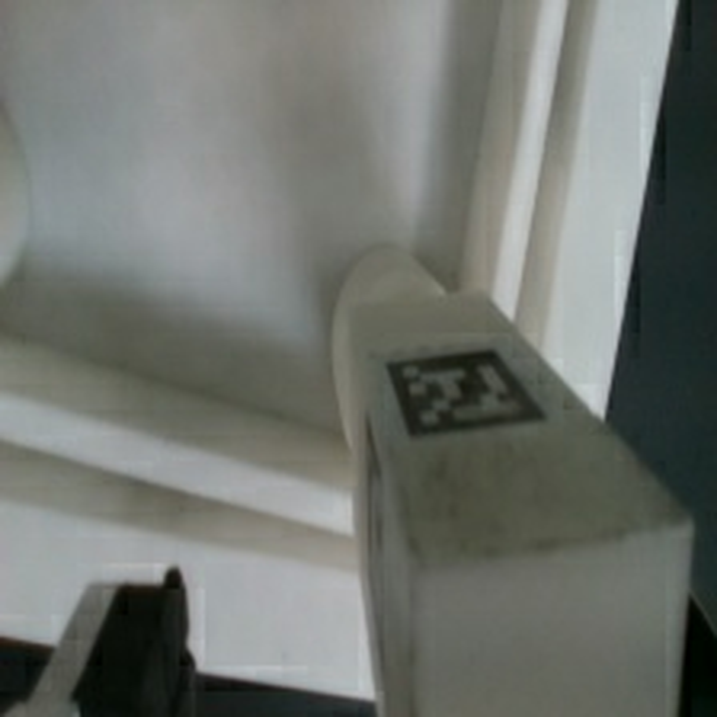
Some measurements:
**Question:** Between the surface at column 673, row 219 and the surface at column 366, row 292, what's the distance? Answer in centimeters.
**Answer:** 10.1

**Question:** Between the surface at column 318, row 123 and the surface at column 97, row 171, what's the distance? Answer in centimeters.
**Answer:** 5.7

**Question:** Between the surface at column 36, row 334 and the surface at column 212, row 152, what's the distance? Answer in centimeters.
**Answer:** 5.4

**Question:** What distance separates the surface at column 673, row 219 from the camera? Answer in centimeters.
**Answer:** 16.0

